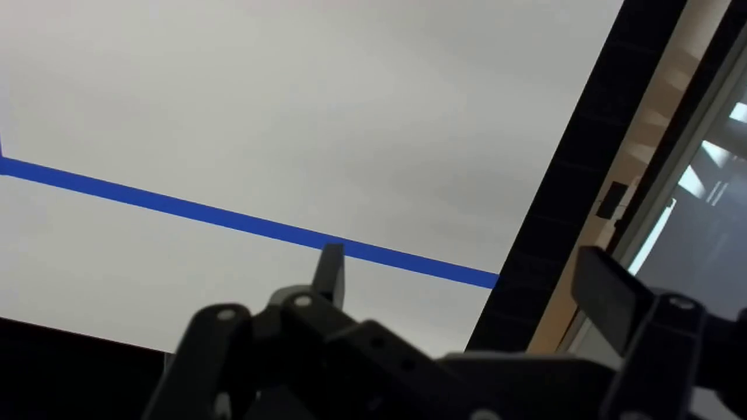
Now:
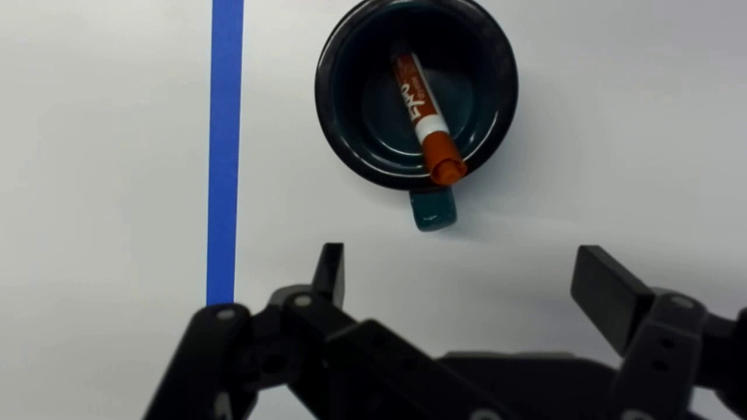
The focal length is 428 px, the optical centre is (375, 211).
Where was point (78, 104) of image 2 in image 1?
out of view
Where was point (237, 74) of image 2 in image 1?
out of view
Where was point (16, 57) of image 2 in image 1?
out of view
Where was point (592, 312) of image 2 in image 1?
on the gripper
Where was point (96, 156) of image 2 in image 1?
out of view
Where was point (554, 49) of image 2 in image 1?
out of view
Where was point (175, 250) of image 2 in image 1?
out of view
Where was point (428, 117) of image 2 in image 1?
out of view
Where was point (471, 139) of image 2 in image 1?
out of view
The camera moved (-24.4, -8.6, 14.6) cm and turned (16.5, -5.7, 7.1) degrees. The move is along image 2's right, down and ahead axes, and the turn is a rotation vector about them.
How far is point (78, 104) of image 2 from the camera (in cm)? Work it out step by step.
Same point in image 1: out of view, so can't triangulate
Estimated depth ≈ 33.1 cm
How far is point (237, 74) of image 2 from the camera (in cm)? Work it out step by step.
Same point in image 1: out of view, so can't triangulate
Estimated depth ≈ 31.3 cm
